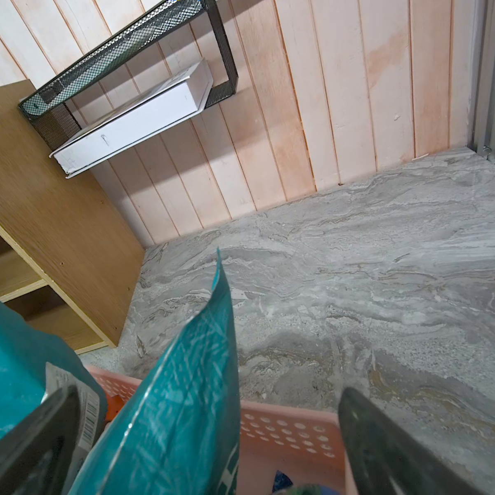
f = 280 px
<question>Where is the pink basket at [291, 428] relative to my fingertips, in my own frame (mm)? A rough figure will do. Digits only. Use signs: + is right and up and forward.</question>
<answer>[+70, -150, +85]</answer>
